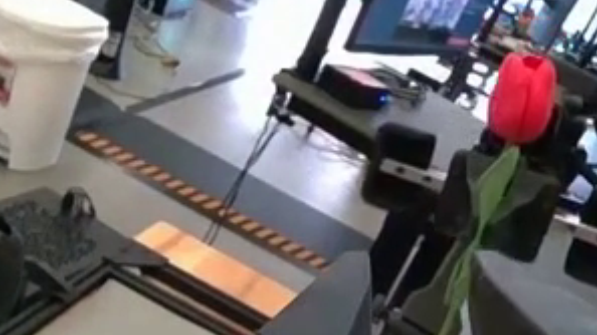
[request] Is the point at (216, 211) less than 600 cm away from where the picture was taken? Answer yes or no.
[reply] yes
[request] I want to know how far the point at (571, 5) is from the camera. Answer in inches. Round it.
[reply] approx. 135 in
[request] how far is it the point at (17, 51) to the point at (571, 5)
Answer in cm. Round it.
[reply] approx. 274 cm
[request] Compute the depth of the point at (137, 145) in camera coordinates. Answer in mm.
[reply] approx. 3027 mm
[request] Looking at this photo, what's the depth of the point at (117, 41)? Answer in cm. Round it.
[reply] approx. 362 cm
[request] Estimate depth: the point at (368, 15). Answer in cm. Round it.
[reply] approx. 119 cm
